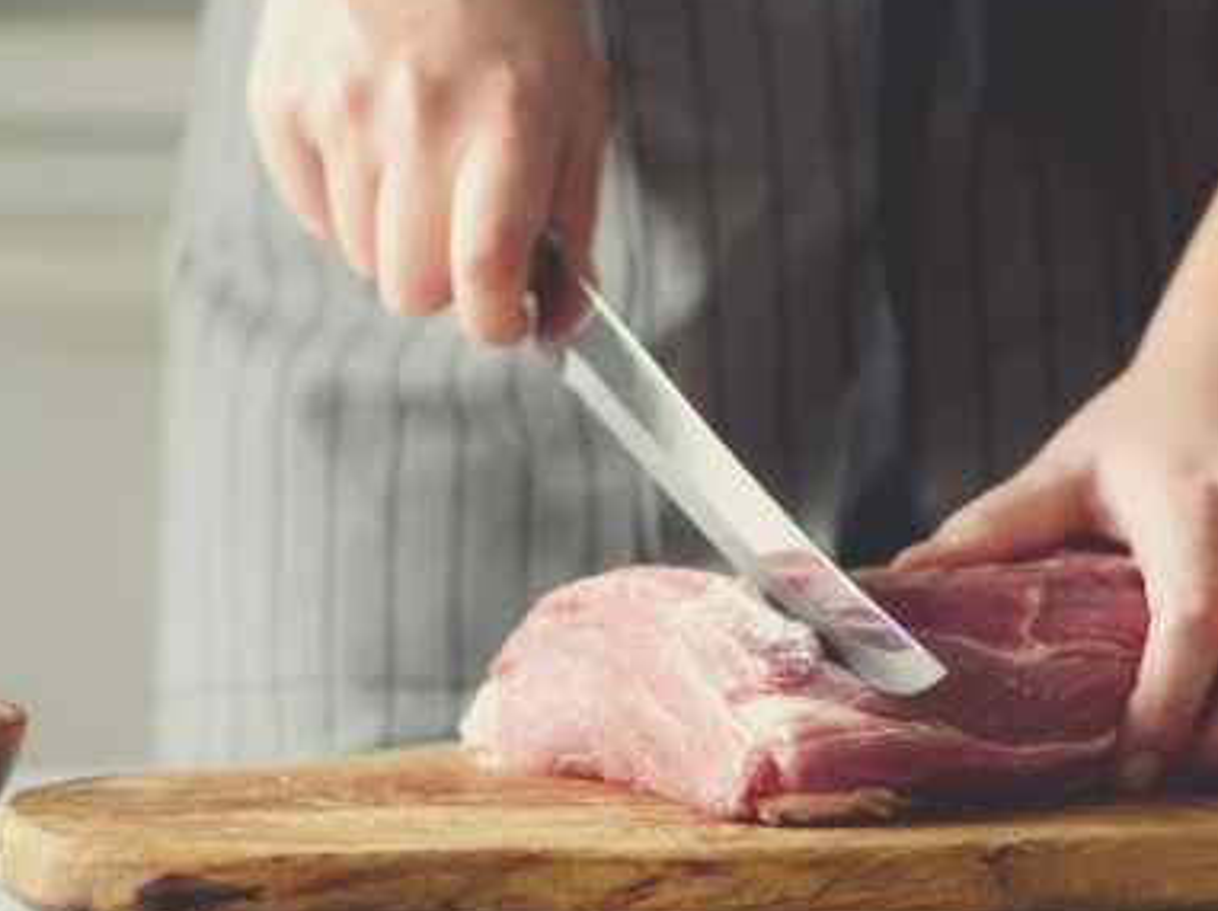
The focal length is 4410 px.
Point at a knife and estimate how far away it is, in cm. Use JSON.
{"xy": [720, 487], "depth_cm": 134.2}
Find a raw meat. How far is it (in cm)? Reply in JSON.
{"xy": [800, 708], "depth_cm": 128.6}
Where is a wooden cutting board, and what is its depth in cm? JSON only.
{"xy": [788, 874], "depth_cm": 123.4}
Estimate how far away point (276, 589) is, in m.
1.570
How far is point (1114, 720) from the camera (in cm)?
134.0
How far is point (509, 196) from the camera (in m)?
1.314
